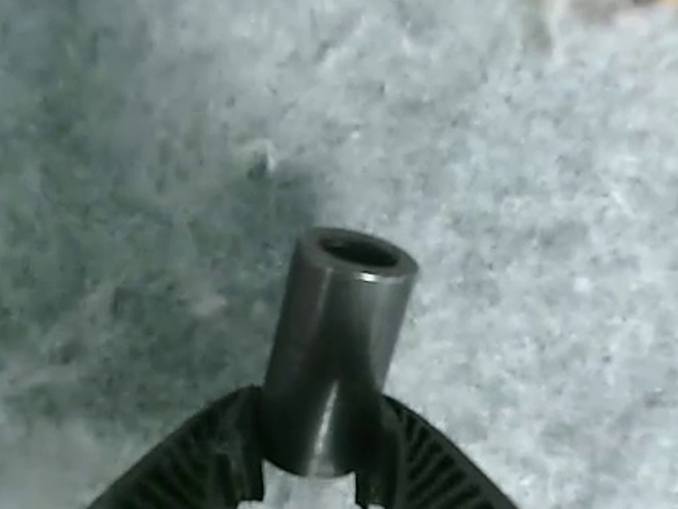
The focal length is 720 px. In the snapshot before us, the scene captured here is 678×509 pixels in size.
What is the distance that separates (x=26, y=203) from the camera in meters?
0.135

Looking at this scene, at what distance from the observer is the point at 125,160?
13.7 centimetres

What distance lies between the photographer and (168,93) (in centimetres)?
13.8

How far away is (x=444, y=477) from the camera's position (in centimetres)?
10.1

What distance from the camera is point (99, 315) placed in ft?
0.437

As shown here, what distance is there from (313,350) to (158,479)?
0.028 m

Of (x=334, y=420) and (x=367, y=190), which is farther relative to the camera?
(x=367, y=190)

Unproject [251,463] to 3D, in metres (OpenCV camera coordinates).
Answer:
(-0.013, 0.032, 0.109)

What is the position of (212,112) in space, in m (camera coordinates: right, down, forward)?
(-0.024, -0.027, 0.138)

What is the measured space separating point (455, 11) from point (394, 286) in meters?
0.067

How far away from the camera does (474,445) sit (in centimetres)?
13.3

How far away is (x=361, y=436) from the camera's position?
11.3 centimetres

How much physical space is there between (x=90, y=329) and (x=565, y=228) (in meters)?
0.091

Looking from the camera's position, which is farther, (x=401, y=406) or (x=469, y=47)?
(x=469, y=47)

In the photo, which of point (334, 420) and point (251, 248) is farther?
point (251, 248)

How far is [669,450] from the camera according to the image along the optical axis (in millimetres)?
134

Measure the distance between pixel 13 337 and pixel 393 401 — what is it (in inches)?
2.76

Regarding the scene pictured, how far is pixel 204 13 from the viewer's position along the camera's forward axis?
0.140 meters

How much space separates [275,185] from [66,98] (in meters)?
0.042

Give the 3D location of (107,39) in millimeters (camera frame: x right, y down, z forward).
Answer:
(-44, -41, 139)
